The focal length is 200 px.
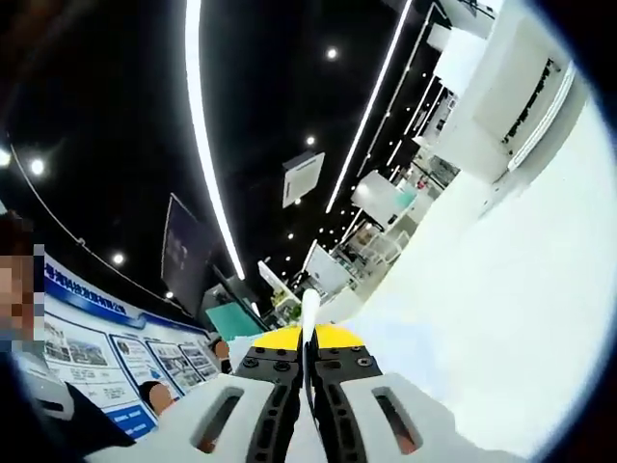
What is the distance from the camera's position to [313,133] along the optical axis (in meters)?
3.34

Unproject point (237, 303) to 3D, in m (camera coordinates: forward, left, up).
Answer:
(0.864, 0.322, -0.316)

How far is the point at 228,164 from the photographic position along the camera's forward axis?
2.55 meters

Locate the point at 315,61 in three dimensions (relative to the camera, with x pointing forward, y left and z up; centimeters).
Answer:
(212.7, -12.0, 249.5)

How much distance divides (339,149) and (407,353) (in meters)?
4.63

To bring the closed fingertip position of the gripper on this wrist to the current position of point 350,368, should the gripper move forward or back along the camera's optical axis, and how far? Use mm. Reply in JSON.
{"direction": "back", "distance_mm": 63}

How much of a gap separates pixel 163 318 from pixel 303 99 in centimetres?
449.7

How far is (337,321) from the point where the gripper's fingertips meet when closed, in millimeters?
1956

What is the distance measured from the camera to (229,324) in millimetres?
759

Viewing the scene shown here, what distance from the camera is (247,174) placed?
2.96 meters

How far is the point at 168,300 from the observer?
333.6 cm

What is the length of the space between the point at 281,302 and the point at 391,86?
5.45 metres

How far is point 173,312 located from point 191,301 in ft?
12.46

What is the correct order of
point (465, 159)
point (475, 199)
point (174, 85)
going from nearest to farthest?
point (465, 159), point (475, 199), point (174, 85)

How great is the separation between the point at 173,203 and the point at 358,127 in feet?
13.83

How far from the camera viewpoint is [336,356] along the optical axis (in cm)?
7.4

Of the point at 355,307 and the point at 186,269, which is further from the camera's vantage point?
the point at 355,307

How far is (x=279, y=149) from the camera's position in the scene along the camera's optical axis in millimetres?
3050

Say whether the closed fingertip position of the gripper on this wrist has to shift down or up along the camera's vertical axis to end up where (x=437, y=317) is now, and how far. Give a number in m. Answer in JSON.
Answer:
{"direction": "down", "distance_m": 0.043}

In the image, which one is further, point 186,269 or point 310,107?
point 310,107

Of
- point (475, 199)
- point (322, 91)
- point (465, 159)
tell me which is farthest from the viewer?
point (322, 91)

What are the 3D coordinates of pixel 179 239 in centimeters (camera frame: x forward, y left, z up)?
(79.4, 57.9, -2.2)

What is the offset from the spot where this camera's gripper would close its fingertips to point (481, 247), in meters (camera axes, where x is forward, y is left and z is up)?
(0.071, -0.223, 0.039)

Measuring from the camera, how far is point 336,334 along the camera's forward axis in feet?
0.31

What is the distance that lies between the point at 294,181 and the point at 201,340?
4.35 m

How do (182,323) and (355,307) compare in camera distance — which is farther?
(182,323)

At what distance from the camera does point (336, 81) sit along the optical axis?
8.823 ft
